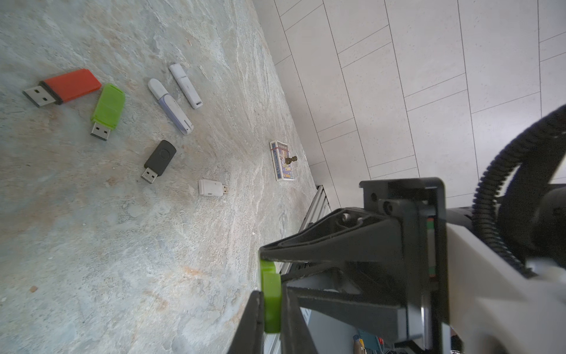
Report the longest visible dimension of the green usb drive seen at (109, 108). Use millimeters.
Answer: close to 52 mm
